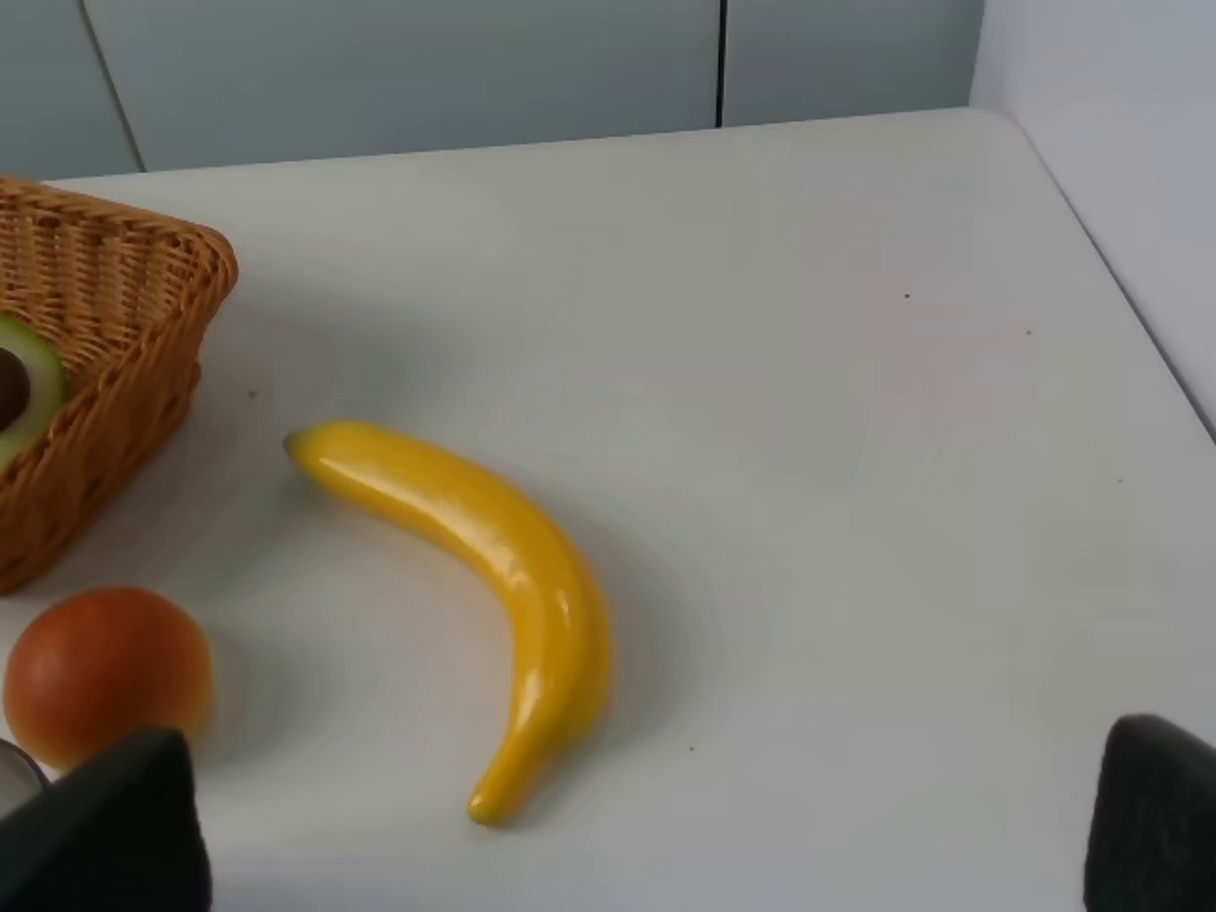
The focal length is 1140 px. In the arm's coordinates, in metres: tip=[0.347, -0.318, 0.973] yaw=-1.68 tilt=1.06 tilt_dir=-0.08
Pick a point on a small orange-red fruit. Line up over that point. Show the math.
Small orange-red fruit: pixel (105, 669)
Where the gripper would land: below the image
Error right in the image ≈ -0.180 m
Error up in the image ≈ 0.132 m
Image right, in the arm's axes = (cos(yaw), sin(yaw)) = (cos(-1.68), sin(-1.68)) = (-0.109, -0.994)
Image up, in the arm's axes = (-sin(yaw), cos(yaw)) = (0.994, -0.109)
Move = error right * image right + error up * image up = -0.180 * (-0.109, -0.994) + 0.132 * (0.994, -0.109) = (0.151, 0.165) m
Target = tip + move = (0.347, -0.318) + (0.151, 0.165) = (0.498, -0.153) m
Distance to move = sqrt(0.151^2 + 0.165^2) = 0.224 m
Lined up to begin with (within 0.02 m)? 0.224 >= 0.02, so no
